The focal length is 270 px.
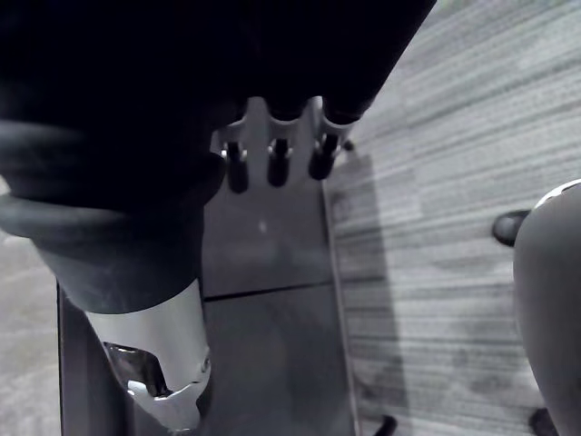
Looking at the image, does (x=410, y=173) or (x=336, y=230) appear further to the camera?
(x=336, y=230)

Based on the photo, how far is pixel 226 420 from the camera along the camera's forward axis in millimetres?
264

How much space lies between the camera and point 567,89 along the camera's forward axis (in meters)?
0.425

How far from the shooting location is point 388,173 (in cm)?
60.6

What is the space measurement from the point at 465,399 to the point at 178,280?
25.46 inches

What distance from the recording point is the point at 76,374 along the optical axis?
0.185 metres

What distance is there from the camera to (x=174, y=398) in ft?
0.261

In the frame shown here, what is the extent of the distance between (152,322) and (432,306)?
59.6 cm

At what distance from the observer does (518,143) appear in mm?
465

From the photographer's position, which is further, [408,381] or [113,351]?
[408,381]

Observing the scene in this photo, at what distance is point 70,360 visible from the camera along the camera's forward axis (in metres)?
0.184

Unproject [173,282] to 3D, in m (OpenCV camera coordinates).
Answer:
(-0.026, 0.013, 0.065)

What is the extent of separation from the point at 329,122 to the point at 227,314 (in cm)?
23.9

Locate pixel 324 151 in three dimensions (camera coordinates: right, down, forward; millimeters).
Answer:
(20, -38, 136)

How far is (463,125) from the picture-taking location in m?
0.518

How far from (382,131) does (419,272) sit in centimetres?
32.0

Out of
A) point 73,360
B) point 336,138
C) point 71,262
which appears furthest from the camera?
point 73,360

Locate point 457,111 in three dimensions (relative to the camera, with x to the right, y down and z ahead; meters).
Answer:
(0.334, -0.222, 0.525)

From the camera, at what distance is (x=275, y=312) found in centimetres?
34.1

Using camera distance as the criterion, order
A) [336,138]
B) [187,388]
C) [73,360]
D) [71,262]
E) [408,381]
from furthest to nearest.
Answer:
[408,381], [73,360], [336,138], [187,388], [71,262]

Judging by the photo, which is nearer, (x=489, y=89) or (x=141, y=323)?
(x=141, y=323)

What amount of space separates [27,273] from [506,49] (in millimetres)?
727
